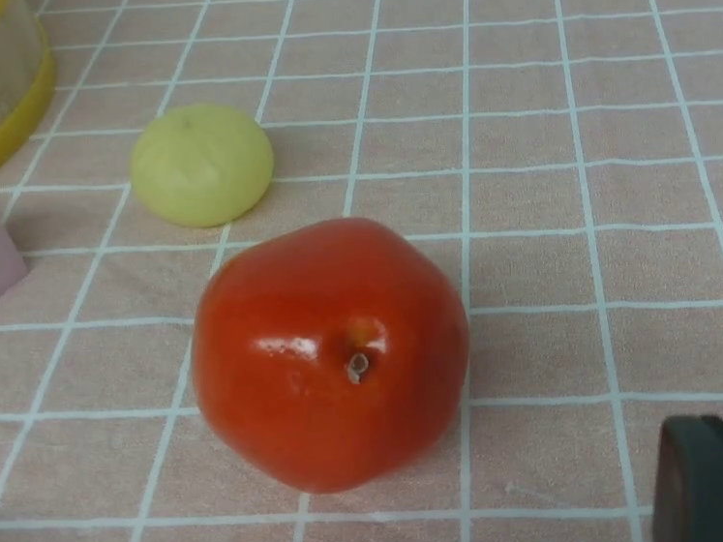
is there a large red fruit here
Yes
